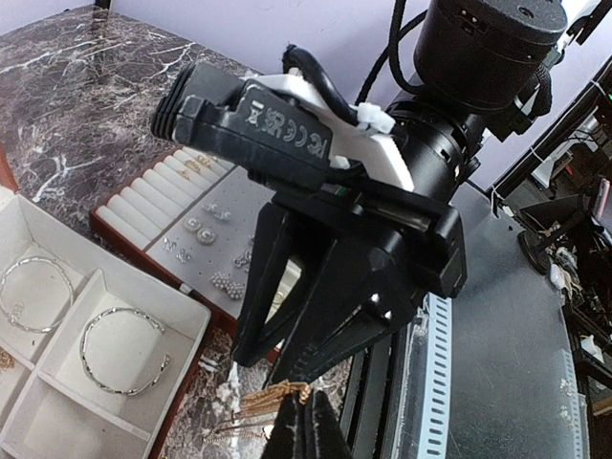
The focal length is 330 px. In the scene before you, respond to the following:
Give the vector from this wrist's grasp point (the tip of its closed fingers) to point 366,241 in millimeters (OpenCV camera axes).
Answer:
(23, -50, 28)

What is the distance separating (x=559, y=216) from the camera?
256.8cm

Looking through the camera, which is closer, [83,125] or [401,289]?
[401,289]

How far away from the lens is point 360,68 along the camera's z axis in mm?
564

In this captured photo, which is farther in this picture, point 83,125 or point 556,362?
point 556,362

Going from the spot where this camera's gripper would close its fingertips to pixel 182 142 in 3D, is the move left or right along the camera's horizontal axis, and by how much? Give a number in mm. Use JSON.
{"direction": "left", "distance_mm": 31}

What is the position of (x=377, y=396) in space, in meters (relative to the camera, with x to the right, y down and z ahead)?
(0.072, 0.150, 0.267)

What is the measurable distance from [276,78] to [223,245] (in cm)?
20.2

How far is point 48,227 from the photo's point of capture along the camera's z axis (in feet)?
0.601

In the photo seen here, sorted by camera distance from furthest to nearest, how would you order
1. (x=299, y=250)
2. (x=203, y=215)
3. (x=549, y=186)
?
1. (x=549, y=186)
2. (x=203, y=215)
3. (x=299, y=250)

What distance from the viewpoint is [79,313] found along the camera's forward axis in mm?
181

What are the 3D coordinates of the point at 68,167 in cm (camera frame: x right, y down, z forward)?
(-22.9, -6.3, 26.8)

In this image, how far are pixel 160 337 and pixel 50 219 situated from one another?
0.115 meters

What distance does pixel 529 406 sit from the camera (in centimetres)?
32.7

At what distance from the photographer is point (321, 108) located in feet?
0.302

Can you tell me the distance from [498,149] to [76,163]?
0.723 m

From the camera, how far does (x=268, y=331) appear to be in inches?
6.38

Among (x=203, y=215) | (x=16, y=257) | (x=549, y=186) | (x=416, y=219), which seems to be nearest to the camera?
(x=416, y=219)

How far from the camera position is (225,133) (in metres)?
0.076

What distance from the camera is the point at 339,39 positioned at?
53.8cm

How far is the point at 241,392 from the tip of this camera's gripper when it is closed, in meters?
0.154

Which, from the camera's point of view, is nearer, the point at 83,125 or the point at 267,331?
the point at 267,331

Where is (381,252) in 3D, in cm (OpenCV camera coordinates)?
(3.0, 0.8, 11.6)

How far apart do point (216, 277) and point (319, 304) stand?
138mm

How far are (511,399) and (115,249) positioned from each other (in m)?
0.479

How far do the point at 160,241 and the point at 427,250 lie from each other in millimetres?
202

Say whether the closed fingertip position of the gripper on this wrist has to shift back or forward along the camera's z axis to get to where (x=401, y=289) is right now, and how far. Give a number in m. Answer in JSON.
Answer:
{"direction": "forward", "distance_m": 0.040}
